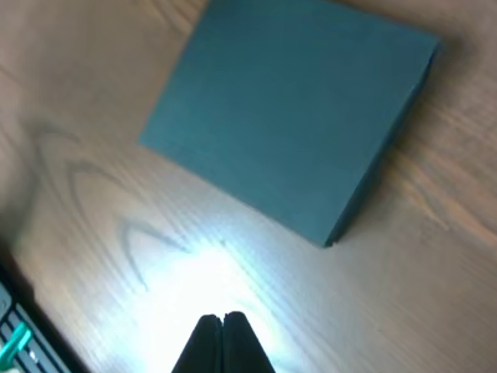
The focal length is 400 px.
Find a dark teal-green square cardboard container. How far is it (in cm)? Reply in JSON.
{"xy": [296, 81], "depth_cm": 33.3}
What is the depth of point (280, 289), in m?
0.41
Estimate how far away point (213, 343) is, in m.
0.08
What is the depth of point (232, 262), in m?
0.43
